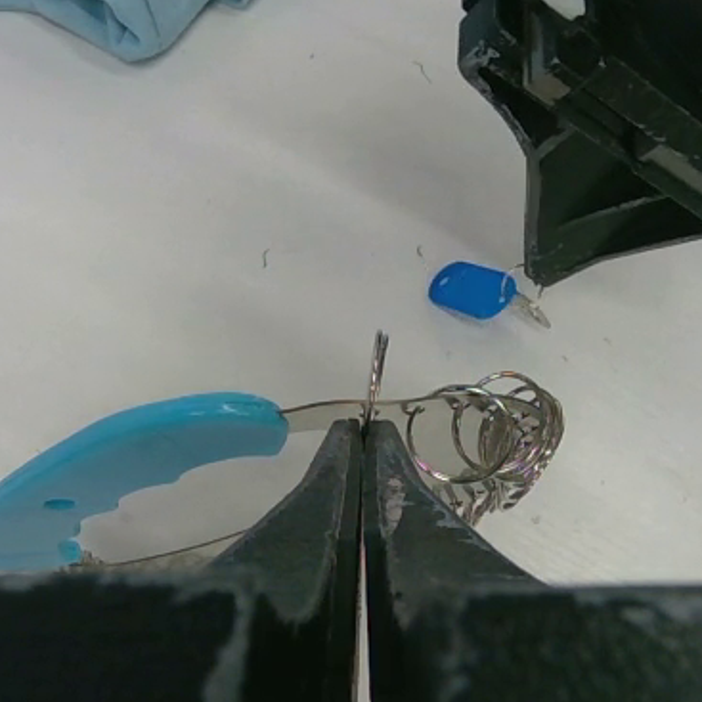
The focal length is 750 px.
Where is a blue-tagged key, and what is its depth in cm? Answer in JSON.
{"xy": [475, 291], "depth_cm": 29.9}
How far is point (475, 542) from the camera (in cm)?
8.7
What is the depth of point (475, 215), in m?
0.34
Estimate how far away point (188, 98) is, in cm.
37.1
